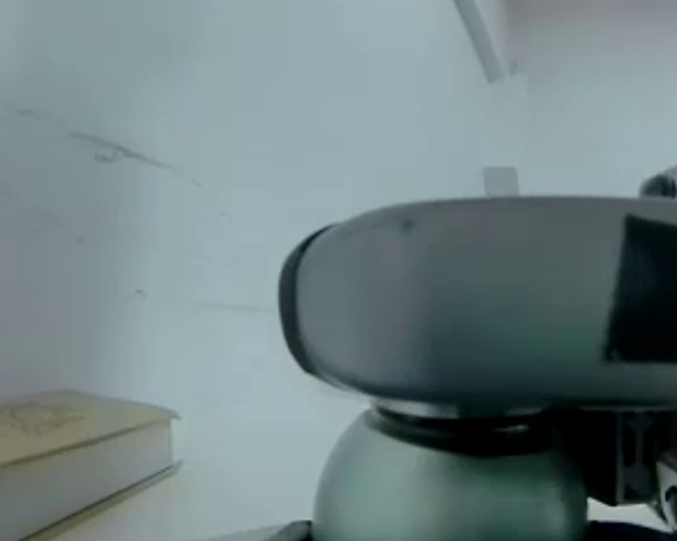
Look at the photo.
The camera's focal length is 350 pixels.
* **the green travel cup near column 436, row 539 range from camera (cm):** 6
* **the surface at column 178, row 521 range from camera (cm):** 19
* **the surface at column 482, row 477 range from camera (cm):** 7
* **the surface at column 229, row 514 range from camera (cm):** 20
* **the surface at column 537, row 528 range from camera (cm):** 6
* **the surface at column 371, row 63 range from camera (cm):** 79
